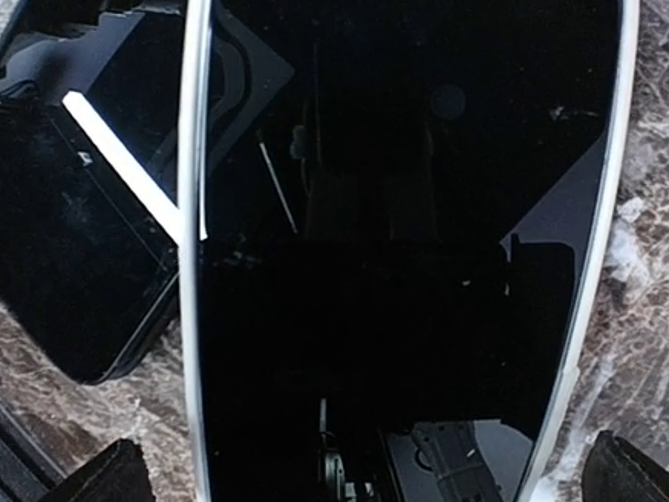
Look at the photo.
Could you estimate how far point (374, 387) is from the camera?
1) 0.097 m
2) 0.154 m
1
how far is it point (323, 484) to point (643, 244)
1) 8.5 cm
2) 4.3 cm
1
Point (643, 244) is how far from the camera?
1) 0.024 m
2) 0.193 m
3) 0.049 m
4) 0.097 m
4
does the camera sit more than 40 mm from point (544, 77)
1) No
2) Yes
2
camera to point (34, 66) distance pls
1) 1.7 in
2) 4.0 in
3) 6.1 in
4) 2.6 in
2
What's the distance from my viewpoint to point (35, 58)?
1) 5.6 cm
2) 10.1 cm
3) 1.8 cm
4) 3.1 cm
2
